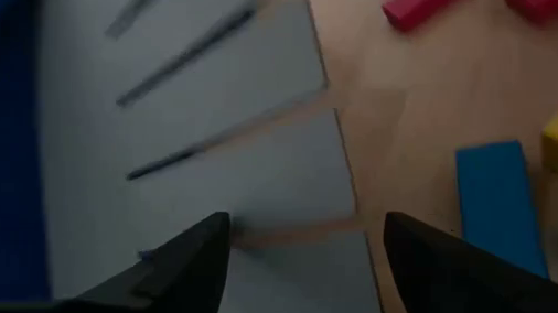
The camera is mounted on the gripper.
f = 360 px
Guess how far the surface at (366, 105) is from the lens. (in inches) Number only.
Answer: 10.8
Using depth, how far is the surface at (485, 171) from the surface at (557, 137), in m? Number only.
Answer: 0.035
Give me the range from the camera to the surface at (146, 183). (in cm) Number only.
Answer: 14.7
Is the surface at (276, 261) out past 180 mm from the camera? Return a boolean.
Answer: False
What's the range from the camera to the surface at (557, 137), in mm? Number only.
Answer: 160
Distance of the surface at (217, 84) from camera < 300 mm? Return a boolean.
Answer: True
